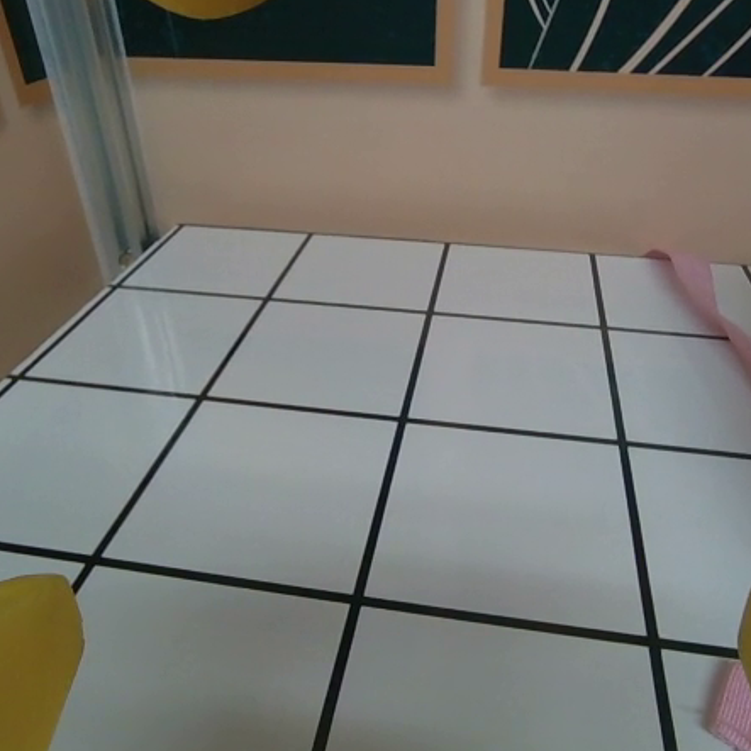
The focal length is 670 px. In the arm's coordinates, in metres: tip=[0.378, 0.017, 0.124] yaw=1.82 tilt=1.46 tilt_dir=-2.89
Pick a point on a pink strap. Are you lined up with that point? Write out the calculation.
Pink strap: at (741, 343)
Where the gripper would land if it went straight down: below the picture
Offset right in the picture ≈ 0.182 m
Offset up in the picture ≈ 0.251 m
Picture right, in the arm's axes = (cos(yaw), sin(yaw)) = (cos(1.82), sin(1.82)) = (-0.247, 0.969)
Picture up, in the arm's axes = (-sin(yaw), cos(yaw)) = (-0.969, -0.247)
Move = offset right × picture right + offset up × picture up = 0.182 × (-0.247, 0.969) + 0.251 × (-0.969, -0.247) = (-0.288, 0.114) m
Target = tip + move = (0.378, 0.017) + (-0.288, 0.114) = (0.090, 0.131) m
Length of the move = √((-0.288)² + 0.114²) = 0.310 m
Lined up (within 0.02 m)? 0.310 ≥ 0.02, so no
